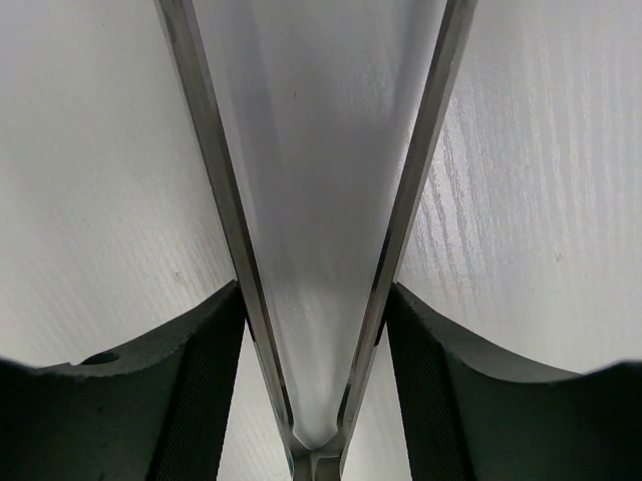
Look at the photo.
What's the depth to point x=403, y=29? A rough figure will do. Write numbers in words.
twelve centimetres
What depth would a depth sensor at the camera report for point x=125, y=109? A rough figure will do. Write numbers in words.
thirteen centimetres
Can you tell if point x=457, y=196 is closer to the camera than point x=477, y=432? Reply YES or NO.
NO
